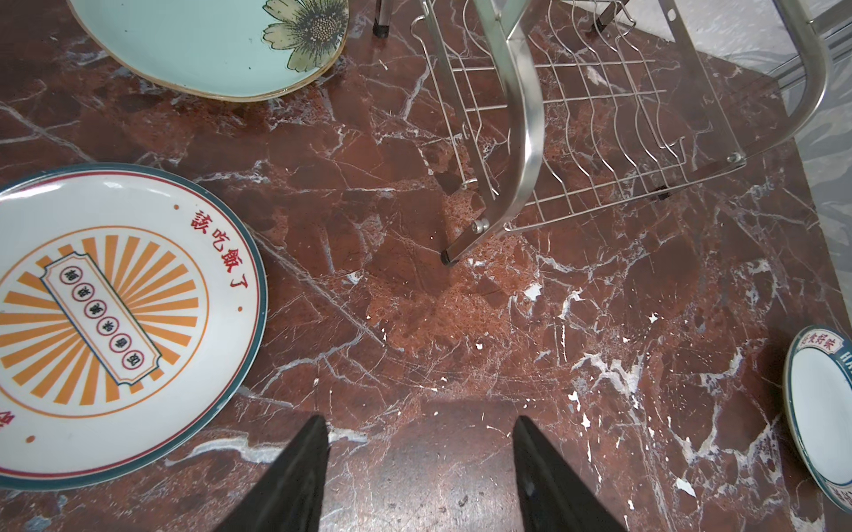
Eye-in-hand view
**To shove the loose sunburst plate near (105, 313) toward the middle of the image, which side of it do you press on, right or left?**
left

**For a narrow frame that holds only half the photo, right or left, which half should go in so the part of the glossy mint flower plate near (207, 41) is excluded?**
right

